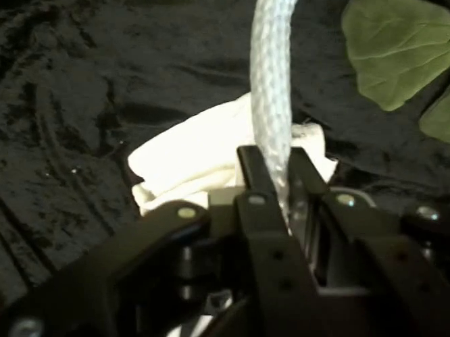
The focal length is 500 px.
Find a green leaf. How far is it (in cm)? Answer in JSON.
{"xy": [398, 28], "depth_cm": 38.2}
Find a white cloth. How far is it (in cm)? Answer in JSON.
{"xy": [185, 161], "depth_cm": 47.5}
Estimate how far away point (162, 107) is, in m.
0.471
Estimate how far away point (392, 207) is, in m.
0.491
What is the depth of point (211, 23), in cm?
42.3
